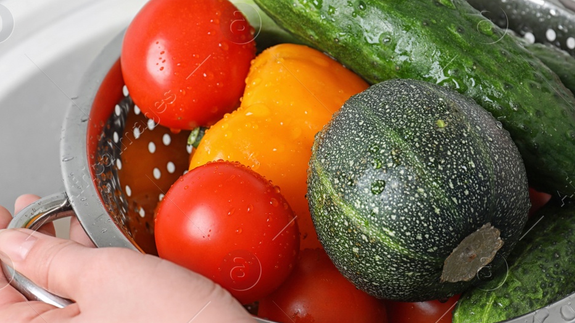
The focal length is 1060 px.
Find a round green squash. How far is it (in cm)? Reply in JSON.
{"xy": [416, 191], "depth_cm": 39.0}
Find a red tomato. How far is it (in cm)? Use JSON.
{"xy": [229, 228], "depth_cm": 40.1}
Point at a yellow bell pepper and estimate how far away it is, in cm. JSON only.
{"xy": [282, 121], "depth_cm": 46.2}
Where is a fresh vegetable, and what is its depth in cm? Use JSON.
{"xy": [424, 44], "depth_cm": 44.9}
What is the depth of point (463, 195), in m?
0.39
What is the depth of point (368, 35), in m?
0.46
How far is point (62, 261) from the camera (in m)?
0.37
